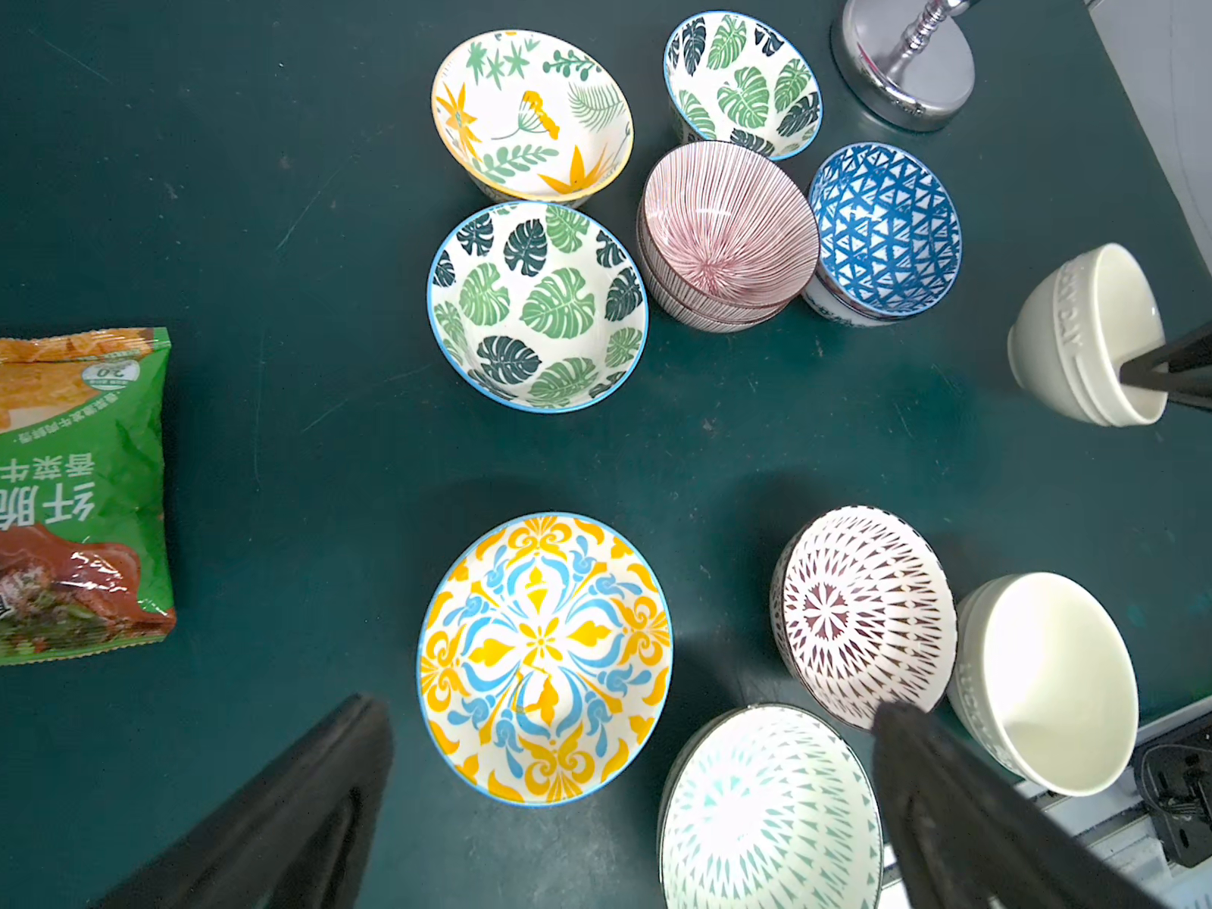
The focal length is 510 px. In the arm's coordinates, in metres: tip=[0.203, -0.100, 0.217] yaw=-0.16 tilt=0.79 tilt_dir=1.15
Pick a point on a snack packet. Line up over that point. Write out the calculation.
Snack packet: at (37, 495)
Where the gripper would land: (540, 643)
Offset right in the picture ≈ -0.220 m
Offset up in the picture ≈ 0.062 m
Picture right, in the arm's axes = (cos(yaw), sin(yaw)) = (cos(-0.16), sin(-0.16)) = (0.987, -0.159)
Picture up, in the arm's axes = (-sin(yaw), cos(yaw)) = (0.159, 0.987)
Move = offset right * picture right + offset up * picture up = -0.220 * (0.987, -0.159) + 0.062 * (0.159, 0.987) = (-0.207, 0.096) m
Goal = tip + move = (0.203, -0.100) + (-0.207, 0.096) = (-0.004, -0.004) m
Distance to move = sqrt((-0.207)^2 + 0.096^2) = 0.228 m
Already lined up (within 0.02 m)? 0.228 >= 0.02, so no
